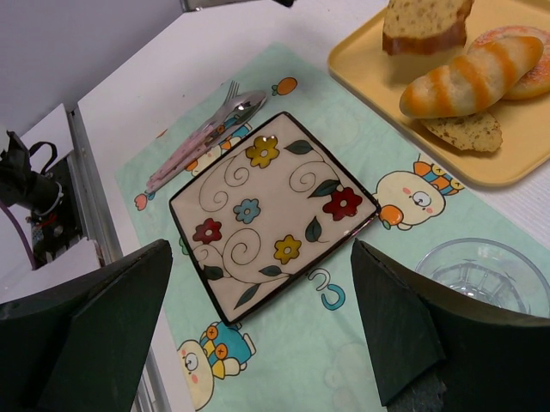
Q1. Does the TCP fall short of the flowered plate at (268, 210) after 20 inches along its heading?
A) Yes
B) No
A1. B

Q2. How far forward is the striped croissant, measured from the fingertips along where the gripper points?
A) 71 inches
B) 17 inches
C) 8 inches
D) 35 inches
A2. C

Q3. Work out how far left or right the tray at (375, 76) is from the claw.
A) left: 5 inches
B) right: 5 inches
A3. B

Q4. By how much should the gripper move forward to bring its tips level with the tray at (375, 76)?
A) 22 inches
B) 13 inches
C) 8 inches
D) 38 inches
A4. B

Q5. Question for the scene: gripper goes 3.8 inches ahead in its facing direction — is the small bread chunk at (476, 132) still beyond it?
A) Yes
B) No
A5. A

Q6. In this wrist-cam shot, is the striped croissant right of the fingers?
A) No
B) Yes
A6. B

Q7. Is the small bread chunk at (476, 132) sitting left or right of the fingertips?
A) right
B) left
A7. A

